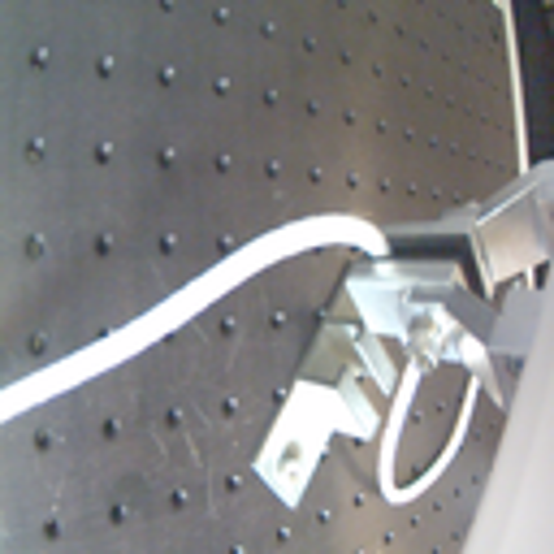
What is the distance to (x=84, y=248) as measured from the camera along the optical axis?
0.494 feet

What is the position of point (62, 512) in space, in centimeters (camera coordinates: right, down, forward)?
(-7.4, 6.3, 14.2)

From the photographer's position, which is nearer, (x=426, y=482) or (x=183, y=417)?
(x=183, y=417)

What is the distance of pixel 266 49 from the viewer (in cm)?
19.9

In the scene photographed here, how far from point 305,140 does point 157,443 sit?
0.399 feet

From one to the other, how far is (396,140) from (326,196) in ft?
0.209

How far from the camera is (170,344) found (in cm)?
16.9

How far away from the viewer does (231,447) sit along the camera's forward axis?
184 millimetres

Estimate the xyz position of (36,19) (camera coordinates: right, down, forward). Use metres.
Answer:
(-0.085, -0.069, 0.140)

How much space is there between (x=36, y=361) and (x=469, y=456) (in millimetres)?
280

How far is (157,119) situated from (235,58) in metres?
0.044

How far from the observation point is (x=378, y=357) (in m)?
0.197

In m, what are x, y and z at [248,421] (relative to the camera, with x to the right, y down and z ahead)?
(-0.010, 0.047, 0.189)

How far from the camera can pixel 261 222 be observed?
0.641 feet

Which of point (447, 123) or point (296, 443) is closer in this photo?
point (296, 443)

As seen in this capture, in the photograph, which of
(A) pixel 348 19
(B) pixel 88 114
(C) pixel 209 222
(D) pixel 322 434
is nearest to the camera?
(B) pixel 88 114

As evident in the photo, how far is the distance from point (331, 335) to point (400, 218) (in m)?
0.076

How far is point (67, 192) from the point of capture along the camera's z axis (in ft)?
0.482

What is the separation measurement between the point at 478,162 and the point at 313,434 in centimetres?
20.6

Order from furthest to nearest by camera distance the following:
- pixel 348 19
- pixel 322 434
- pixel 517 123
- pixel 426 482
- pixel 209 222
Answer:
1. pixel 517 123
2. pixel 426 482
3. pixel 348 19
4. pixel 322 434
5. pixel 209 222

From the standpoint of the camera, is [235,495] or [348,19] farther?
[348,19]

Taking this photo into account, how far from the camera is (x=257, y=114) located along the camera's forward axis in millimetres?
195

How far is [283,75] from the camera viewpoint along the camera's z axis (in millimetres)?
204
